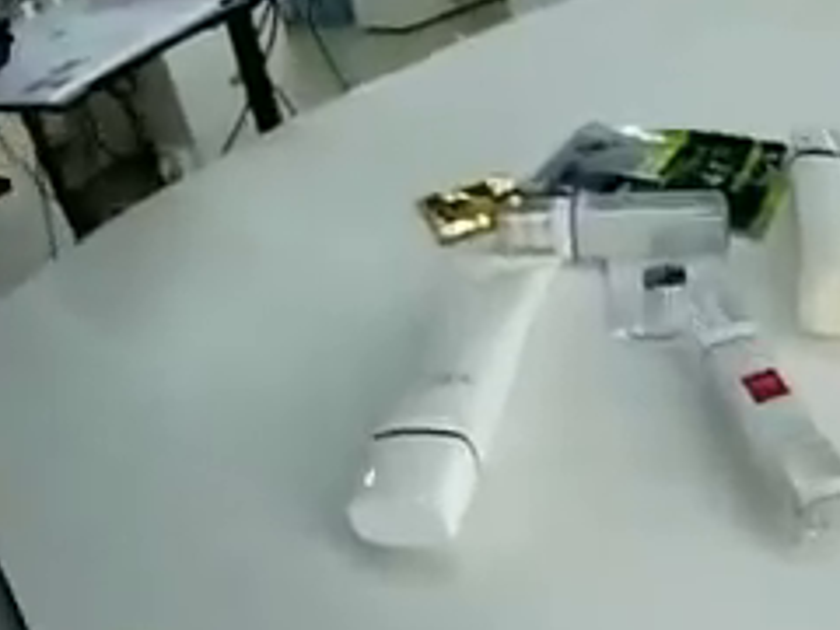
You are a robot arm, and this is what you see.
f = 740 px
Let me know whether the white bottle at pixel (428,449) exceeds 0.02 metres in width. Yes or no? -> yes
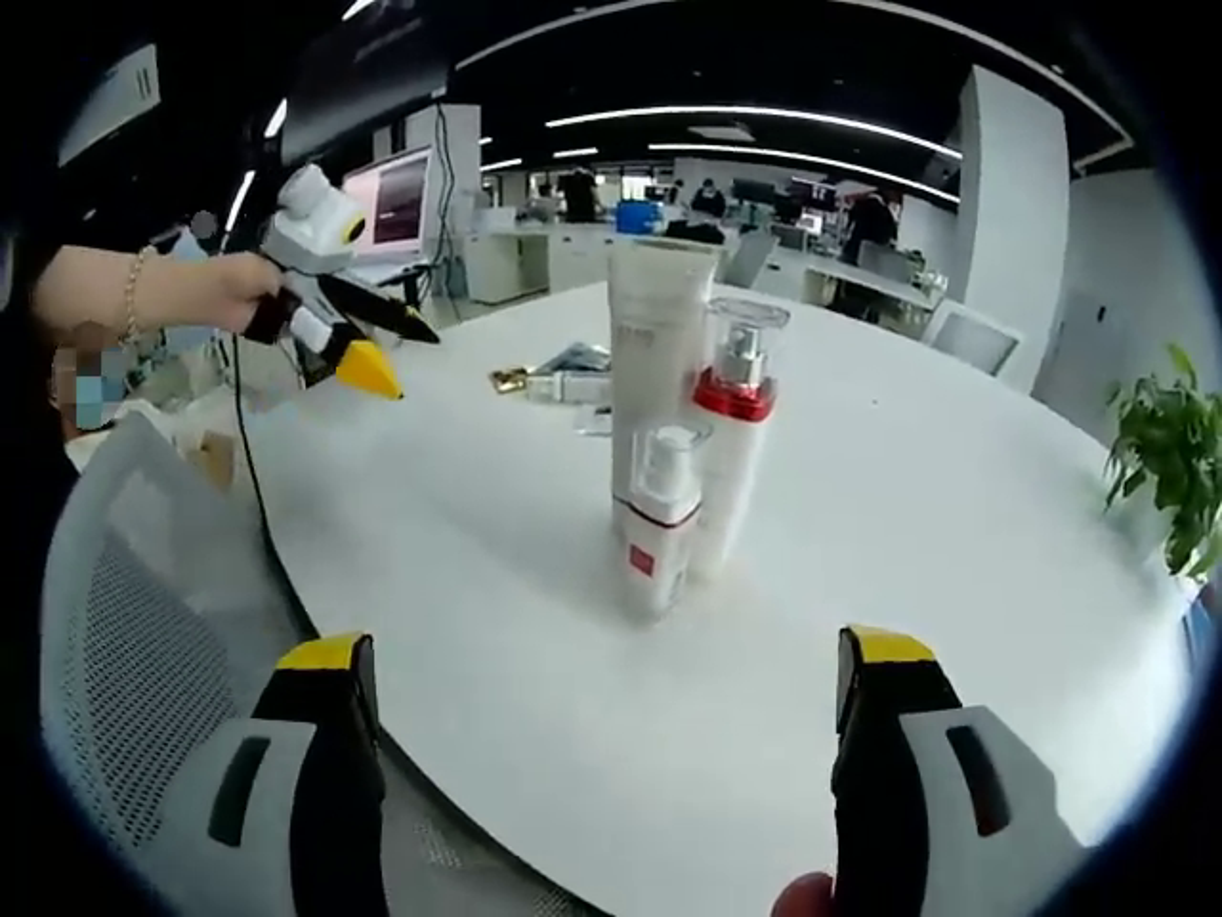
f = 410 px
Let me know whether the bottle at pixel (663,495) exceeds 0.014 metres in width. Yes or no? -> yes
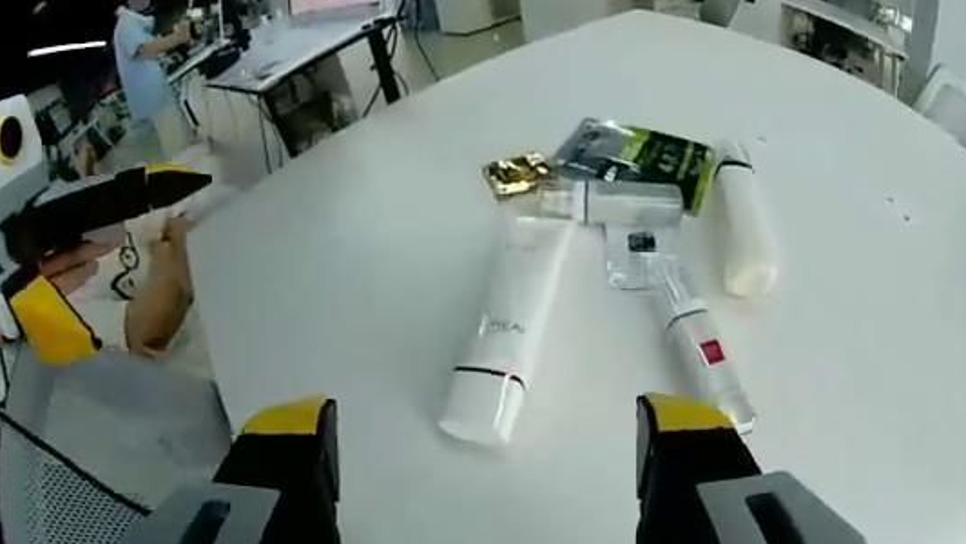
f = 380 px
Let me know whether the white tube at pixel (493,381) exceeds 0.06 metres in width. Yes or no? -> no
